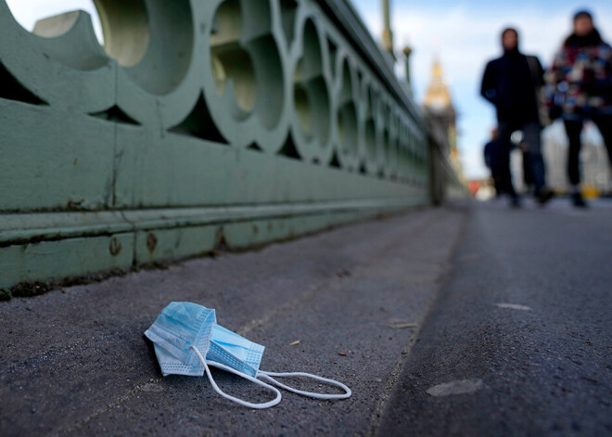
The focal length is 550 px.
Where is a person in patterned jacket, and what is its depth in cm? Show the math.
Location: (580, 90)
Opposite edges: (579, 205), (584, 10)
Size in the image = √((584 - 579)² + (205 - 10)²) = 195 px
Actual size ≈ 175.5 cm
Depth = focal length · actual size / size in the image = 550 · 175.5 / 195 = 495.0 cm
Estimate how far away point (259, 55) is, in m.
3.11
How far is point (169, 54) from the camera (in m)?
2.60
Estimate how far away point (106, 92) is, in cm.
226.8
